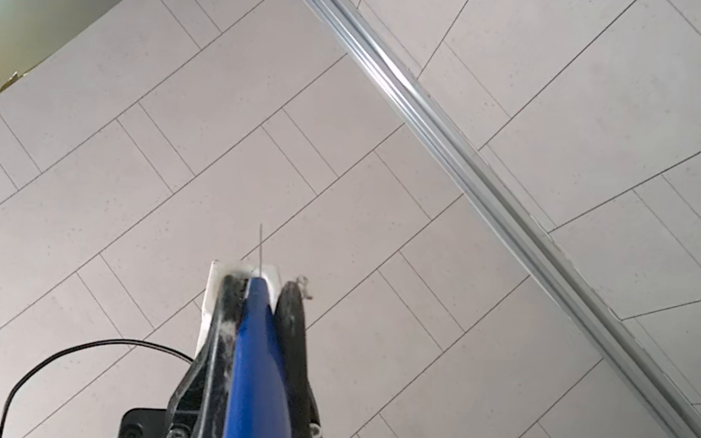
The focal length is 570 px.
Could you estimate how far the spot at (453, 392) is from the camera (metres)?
The depth is 0.738 metres.
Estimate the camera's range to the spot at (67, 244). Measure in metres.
0.688 metres or so.
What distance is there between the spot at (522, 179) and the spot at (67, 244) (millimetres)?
Just about 585 millimetres.
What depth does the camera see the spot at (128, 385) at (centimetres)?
Close to 65.5 centimetres.
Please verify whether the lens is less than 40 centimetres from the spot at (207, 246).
No
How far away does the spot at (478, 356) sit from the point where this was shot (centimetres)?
It's 75.9 centimetres away.
